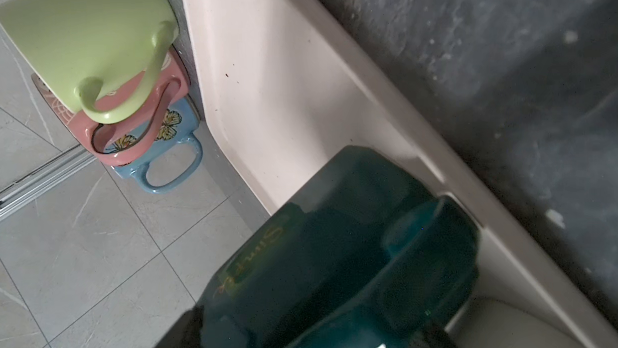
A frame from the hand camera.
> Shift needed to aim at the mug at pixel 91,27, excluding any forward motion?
15.6 centimetres left; 4.4 centimetres up.
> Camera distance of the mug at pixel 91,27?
23.8 centimetres.
